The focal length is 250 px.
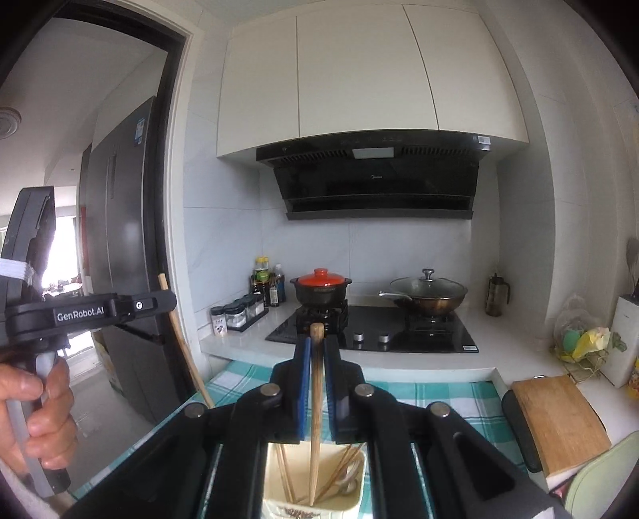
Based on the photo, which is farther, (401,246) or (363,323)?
(401,246)

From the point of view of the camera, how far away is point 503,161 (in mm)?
804

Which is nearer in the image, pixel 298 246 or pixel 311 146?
pixel 311 146

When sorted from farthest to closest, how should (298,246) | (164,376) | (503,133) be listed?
(298,246)
(164,376)
(503,133)

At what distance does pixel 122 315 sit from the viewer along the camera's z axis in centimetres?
11.4

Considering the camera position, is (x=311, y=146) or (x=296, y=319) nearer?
(x=311, y=146)

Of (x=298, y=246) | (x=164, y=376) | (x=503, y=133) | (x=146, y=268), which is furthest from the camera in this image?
(x=298, y=246)

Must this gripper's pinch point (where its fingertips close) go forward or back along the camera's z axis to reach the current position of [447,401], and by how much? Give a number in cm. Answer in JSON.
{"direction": "forward", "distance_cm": 40.2}

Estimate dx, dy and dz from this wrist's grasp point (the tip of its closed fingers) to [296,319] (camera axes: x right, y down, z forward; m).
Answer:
(-0.080, 0.143, 0.864)

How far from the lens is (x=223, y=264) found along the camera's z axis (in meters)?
1.016

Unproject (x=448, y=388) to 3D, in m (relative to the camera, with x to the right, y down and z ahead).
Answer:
(0.382, 0.323, 0.578)

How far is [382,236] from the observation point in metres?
1.158

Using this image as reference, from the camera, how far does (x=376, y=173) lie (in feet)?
3.070

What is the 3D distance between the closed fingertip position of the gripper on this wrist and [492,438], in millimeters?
578

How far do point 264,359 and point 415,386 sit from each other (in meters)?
0.485

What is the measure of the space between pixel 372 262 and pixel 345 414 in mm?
1164

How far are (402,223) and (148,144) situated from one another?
3.887 ft

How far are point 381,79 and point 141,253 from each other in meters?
1.138

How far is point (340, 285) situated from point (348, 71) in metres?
0.853

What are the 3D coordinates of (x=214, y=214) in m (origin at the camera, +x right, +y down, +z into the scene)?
(-0.419, -0.255, 0.935)

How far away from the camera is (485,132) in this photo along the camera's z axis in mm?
596

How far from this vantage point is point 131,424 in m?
1.119

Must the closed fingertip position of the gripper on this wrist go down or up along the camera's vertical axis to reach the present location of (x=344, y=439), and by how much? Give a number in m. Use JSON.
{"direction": "down", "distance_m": 0.017}

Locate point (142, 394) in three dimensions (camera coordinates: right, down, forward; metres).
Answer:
(-1.046, 0.718, 1.084)

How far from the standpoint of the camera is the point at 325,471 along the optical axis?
1.074ft

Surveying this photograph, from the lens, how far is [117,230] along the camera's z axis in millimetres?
860

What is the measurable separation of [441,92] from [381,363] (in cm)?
95.7
